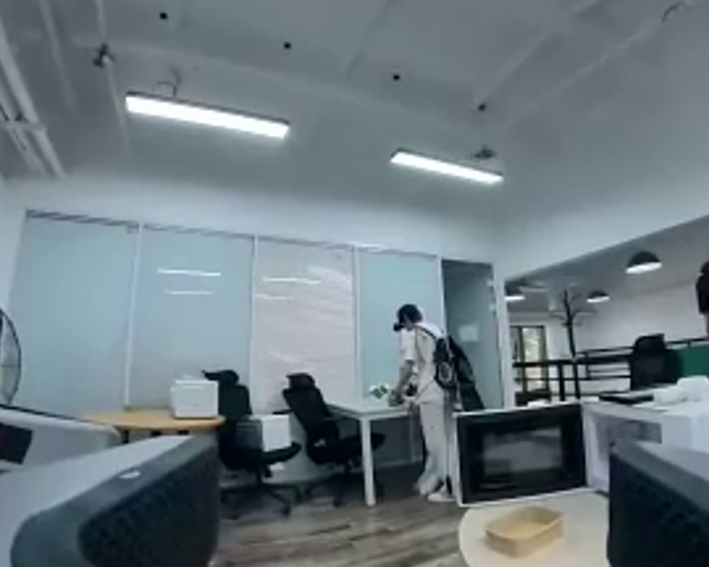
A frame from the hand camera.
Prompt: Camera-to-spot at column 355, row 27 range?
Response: Roughly 3.02 m.

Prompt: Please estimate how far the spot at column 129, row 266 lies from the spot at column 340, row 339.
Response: Roughly 2.22 m.

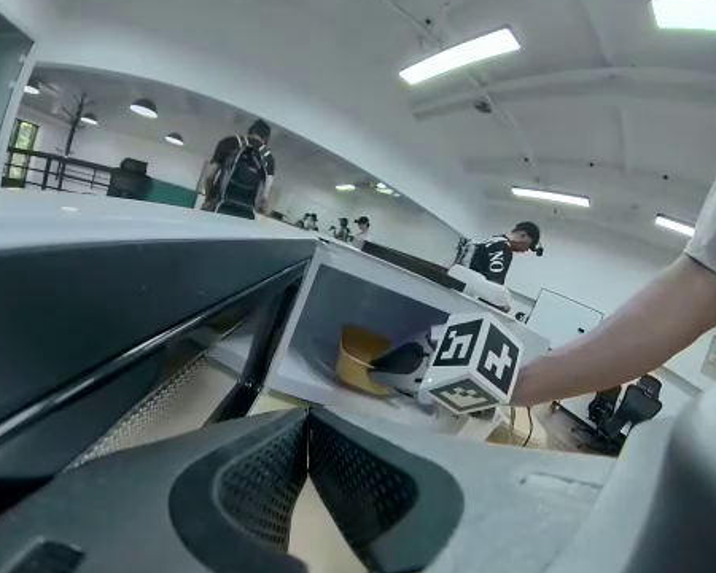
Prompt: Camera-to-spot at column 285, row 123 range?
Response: Roughly 2.63 m.

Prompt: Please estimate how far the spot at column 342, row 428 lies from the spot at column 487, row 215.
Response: Roughly 6.18 m.

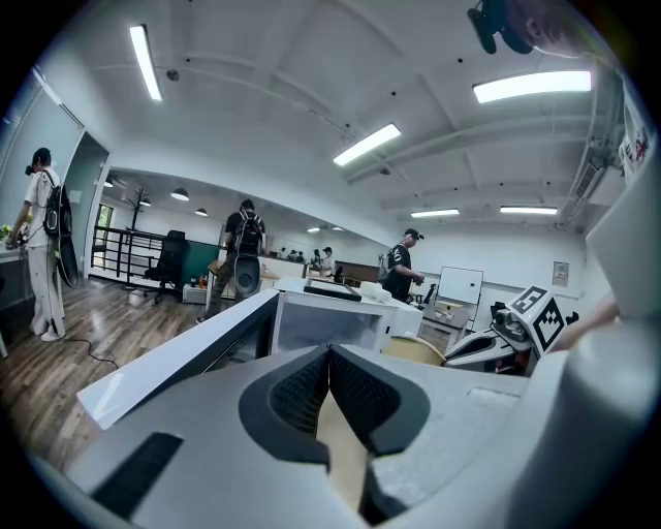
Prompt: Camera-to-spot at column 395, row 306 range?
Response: Roughly 0.44 m.

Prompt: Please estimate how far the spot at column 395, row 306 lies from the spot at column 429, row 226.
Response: Roughly 5.50 m.

